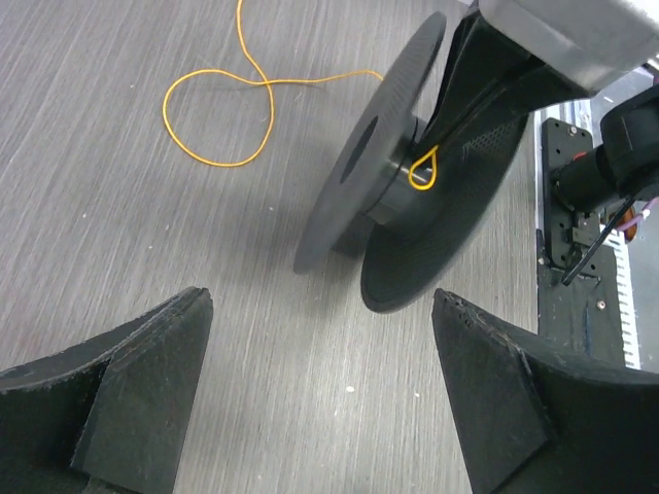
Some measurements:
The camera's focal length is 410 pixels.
Operator: Between the spot at pixel (249, 207) and the spot at pixel (342, 96), which is nearer the lens?
Robot: the spot at pixel (249, 207)
Operator: Between the spot at pixel (184, 341) and the spot at pixel (160, 41), which is nearer the lens?
Robot: the spot at pixel (184, 341)
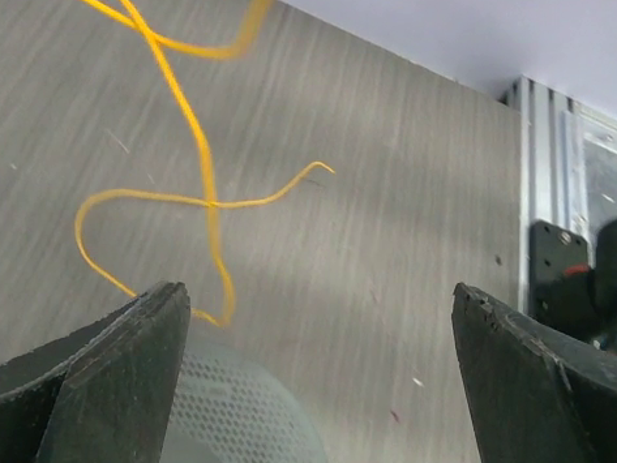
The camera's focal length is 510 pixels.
Operator: Between the spot at pixel (445, 286) and the spot at pixel (121, 275), which is nearer the lens?
Robot: the spot at pixel (121, 275)
Operator: Between the spot at pixel (450, 72) and the spot at pixel (65, 46), which is nearer the lens?
Robot: the spot at pixel (65, 46)
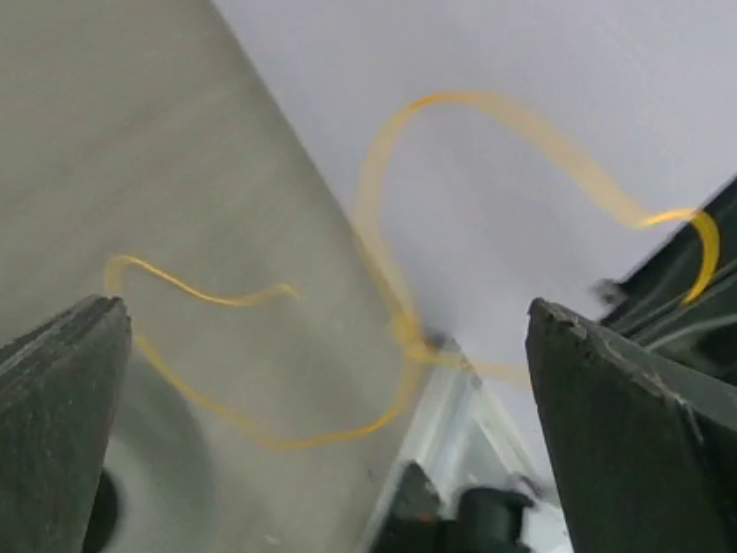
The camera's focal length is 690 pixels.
Operator: Between the spot at pixel (695, 489) and the spot at pixel (41, 9), which is nearer the lens?
Robot: the spot at pixel (695, 489)
Operator: Between the spot at pixel (135, 380) and the spot at pixel (228, 312), which is nearer the lens?
Robot: the spot at pixel (135, 380)
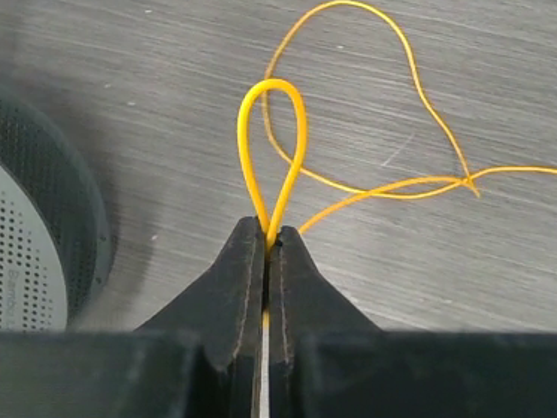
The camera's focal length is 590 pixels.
Operator: Between the spot at pixel (102, 239) and the spot at pixel (268, 257), which is nearer the lens?
Robot: the spot at pixel (268, 257)
